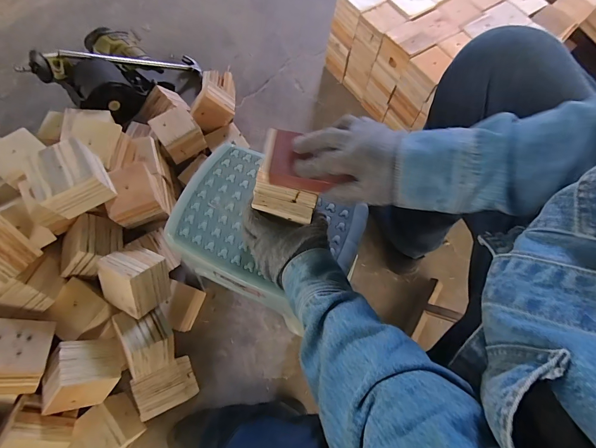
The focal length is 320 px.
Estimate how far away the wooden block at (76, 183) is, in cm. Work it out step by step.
Endpoints: (34, 196), (102, 162)
Actual span: about 13.6 cm
Span in the image = sqrt((102 - 34)^2 + (196 - 162)^2) = 76 px
Depth = focal length * actual span / span in the image = 320 * 13.6 / 76 = 57.3 cm
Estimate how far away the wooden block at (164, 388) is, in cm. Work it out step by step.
Endpoints: (135, 402), (194, 374)
Actual span: about 13.9 cm
Span in the image = sqrt((194 - 135)^2 + (402 - 374)^2) = 65 px
Depth = focal length * actual span / span in the image = 320 * 13.9 / 65 = 68.4 cm
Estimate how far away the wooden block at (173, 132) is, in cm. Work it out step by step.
Endpoints: (164, 111), (195, 156)
Actual span: about 13.4 cm
Span in the image = sqrt((195 - 164)^2 + (156 - 111)^2) = 55 px
Depth = focal length * actual span / span in the image = 320 * 13.4 / 55 = 78.0 cm
